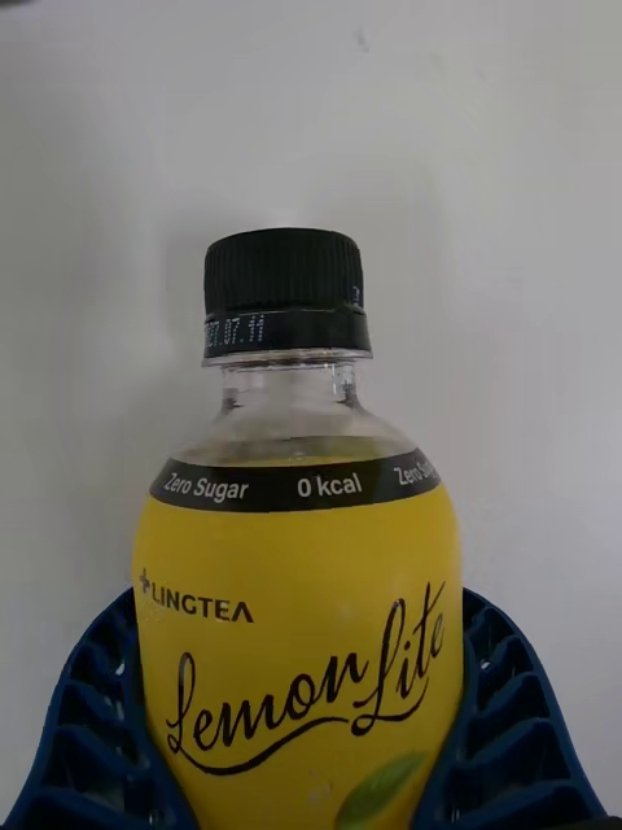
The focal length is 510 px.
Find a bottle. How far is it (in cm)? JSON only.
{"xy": [298, 603], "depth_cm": 7.6}
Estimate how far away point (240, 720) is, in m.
0.078
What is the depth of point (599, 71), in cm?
16.4
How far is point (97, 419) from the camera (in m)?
0.130
